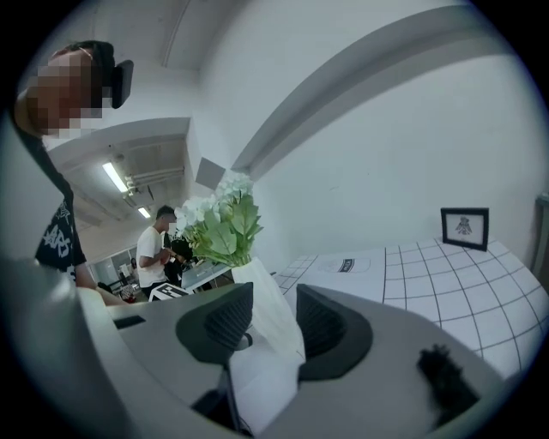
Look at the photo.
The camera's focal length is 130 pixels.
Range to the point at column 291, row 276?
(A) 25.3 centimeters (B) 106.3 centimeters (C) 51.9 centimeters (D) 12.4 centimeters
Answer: (C) 51.9 centimeters
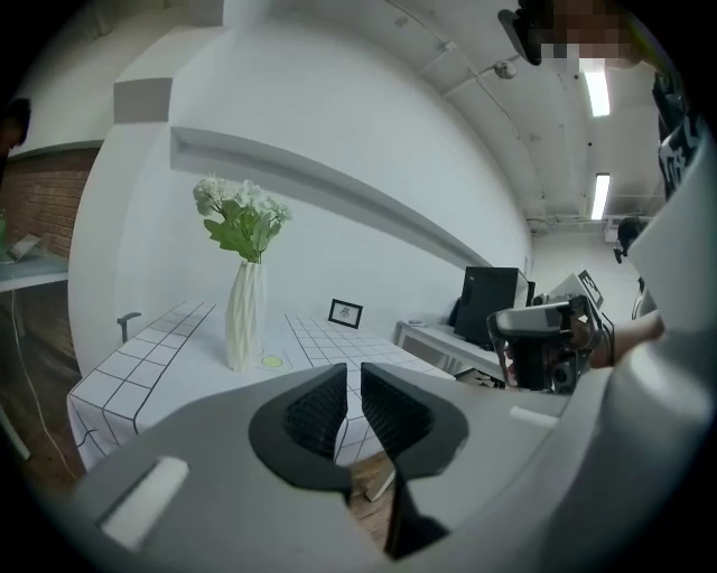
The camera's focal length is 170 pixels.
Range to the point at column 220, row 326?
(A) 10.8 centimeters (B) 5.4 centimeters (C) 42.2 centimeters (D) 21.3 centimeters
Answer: (C) 42.2 centimeters
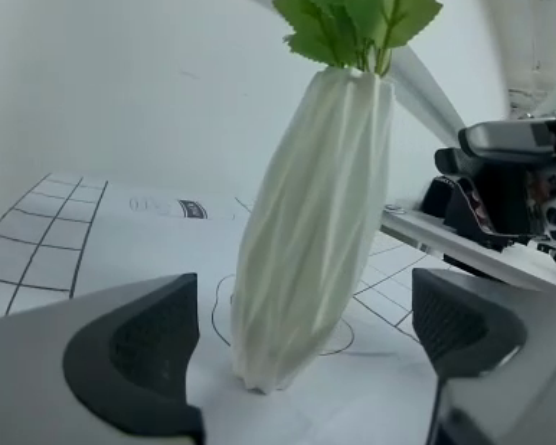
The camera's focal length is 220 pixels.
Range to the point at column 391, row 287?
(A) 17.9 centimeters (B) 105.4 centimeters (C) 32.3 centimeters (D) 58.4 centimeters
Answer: (C) 32.3 centimeters
